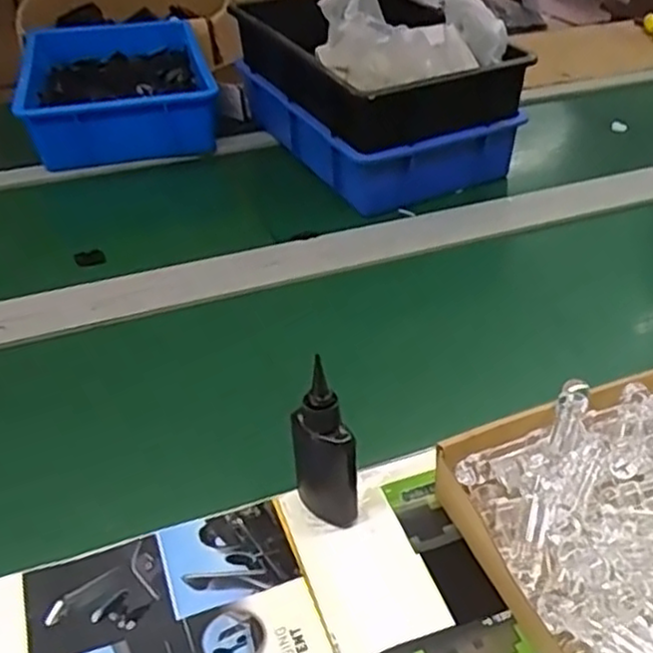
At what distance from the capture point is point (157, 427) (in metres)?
0.91

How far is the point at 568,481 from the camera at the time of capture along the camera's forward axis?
1.645 ft

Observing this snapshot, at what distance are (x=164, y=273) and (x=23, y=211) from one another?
351 mm

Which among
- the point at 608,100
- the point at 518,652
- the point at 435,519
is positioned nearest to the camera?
the point at 518,652

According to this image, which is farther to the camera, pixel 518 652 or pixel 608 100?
pixel 608 100

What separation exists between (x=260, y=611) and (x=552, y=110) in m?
1.07

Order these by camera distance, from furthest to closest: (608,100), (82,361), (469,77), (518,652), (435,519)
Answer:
(608,100) > (469,77) > (82,361) > (435,519) > (518,652)

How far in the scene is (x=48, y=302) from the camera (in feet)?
2.69

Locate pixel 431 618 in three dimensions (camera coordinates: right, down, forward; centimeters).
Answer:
(7.2, 20.1, 47.7)

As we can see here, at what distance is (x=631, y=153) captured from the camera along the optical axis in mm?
1241

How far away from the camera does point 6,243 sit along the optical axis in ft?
3.66

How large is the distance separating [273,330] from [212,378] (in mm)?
99

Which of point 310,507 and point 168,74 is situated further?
point 168,74

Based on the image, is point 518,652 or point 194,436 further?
point 194,436

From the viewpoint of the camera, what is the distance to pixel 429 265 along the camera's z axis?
912 mm

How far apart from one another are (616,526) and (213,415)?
0.58m

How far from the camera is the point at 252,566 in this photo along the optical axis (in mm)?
522

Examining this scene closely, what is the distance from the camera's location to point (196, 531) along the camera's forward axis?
21.56 inches

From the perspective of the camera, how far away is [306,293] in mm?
869

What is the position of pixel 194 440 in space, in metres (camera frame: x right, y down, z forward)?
(-0.166, 0.147, 0.933)

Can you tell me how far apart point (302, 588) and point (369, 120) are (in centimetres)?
60.1

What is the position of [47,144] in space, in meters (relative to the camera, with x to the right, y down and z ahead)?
(-0.386, -0.251, 1.069)

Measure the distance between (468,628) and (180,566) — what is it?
0.21 m
